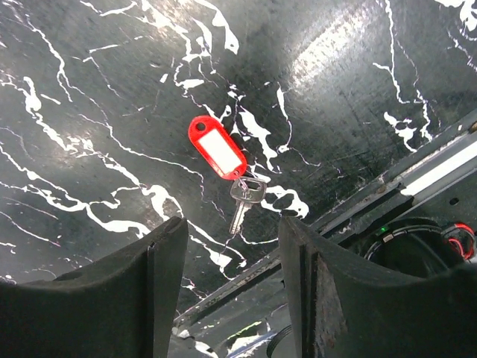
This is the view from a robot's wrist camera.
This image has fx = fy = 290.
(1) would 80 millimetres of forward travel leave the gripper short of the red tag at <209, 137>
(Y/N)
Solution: N.
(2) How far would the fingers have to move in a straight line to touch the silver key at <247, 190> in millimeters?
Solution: 63 millimetres.
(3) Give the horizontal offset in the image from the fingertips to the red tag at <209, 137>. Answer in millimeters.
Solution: 10 millimetres left.
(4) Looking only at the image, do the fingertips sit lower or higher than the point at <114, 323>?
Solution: Higher.
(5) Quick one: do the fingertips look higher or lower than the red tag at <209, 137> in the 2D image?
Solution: Lower.
